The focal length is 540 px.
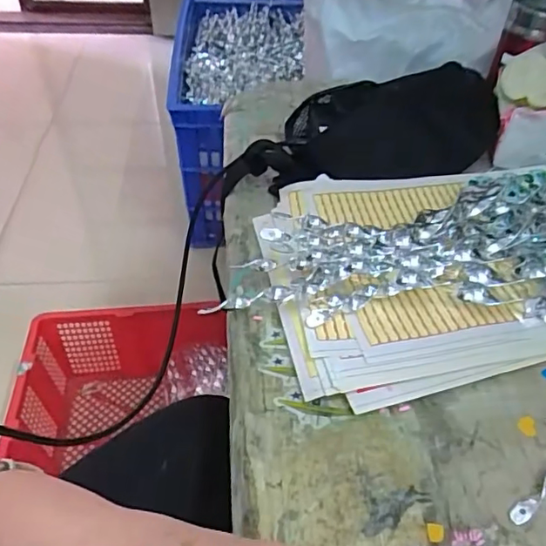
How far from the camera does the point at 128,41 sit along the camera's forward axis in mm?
2465

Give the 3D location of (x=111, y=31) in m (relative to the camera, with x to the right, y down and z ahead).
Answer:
(-0.736, -1.106, 2.503)

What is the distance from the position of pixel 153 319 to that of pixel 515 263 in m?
0.773

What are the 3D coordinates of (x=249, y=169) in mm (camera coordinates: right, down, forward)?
(-25, -112, 586)

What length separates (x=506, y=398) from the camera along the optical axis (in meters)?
0.412

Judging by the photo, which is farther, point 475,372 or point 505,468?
point 475,372

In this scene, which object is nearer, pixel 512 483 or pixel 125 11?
pixel 512 483

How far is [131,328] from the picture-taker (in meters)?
1.094

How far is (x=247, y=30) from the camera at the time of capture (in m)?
1.638

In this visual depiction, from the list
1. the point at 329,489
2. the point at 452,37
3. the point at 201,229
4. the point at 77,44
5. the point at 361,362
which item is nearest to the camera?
the point at 329,489

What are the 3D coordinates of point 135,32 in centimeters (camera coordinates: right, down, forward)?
(-61.6, -107.9, 244.6)

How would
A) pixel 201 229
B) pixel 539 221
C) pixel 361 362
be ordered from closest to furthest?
1. pixel 361 362
2. pixel 539 221
3. pixel 201 229

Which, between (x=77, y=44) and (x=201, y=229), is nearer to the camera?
(x=201, y=229)

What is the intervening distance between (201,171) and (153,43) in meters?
1.427

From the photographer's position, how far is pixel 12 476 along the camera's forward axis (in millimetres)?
235

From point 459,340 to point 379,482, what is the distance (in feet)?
0.446

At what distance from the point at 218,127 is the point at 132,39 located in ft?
5.083

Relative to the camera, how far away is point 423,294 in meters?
0.467

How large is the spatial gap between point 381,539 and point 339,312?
0.176m

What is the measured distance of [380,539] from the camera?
338 millimetres

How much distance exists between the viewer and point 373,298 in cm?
45.9

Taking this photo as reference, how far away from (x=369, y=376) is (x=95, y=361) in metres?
0.860

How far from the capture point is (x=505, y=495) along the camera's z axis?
35.5 centimetres
